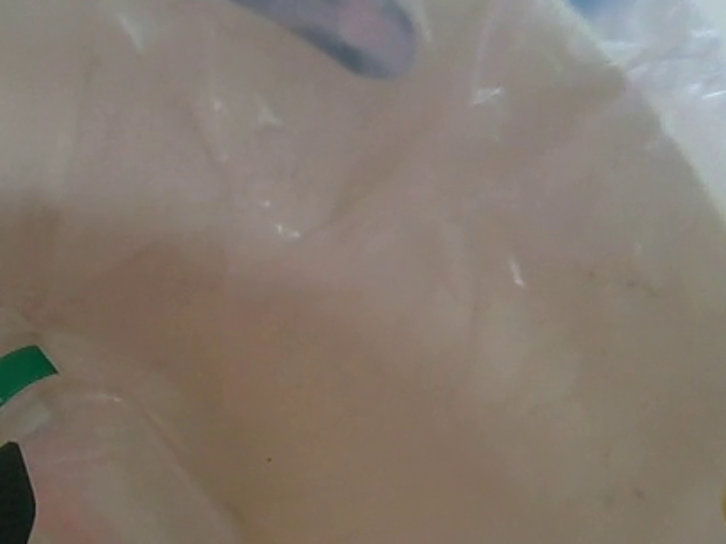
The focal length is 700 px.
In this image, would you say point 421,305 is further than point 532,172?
Yes

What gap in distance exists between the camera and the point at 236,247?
8.86 inches

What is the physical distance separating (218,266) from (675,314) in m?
0.140

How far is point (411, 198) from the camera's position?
0.189 meters

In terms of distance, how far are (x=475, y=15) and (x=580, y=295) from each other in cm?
6.7

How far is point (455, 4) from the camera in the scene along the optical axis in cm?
14.9

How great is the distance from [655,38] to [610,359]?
6.9cm

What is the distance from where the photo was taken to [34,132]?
0.194 m

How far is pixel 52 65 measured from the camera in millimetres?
178

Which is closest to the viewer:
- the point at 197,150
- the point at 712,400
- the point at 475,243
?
the point at 712,400

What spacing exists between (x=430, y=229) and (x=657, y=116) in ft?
0.225

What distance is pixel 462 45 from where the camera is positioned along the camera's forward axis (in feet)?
0.506

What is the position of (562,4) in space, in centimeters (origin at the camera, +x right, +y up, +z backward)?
(4.1, 5.5, -13.9)

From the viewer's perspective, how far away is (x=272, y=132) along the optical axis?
0.646 feet

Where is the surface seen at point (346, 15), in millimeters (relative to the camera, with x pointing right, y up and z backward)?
(-4, 61, -163)

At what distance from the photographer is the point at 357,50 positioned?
0.557 feet

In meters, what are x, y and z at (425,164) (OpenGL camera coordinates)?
(0.016, 0.028, -0.180)

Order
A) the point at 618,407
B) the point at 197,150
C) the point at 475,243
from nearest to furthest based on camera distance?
the point at 618,407 < the point at 475,243 < the point at 197,150

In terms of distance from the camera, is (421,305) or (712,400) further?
(421,305)

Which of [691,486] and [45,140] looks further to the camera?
[45,140]

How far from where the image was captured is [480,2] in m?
0.146

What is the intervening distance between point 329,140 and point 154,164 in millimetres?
55

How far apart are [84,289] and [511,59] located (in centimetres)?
15.4
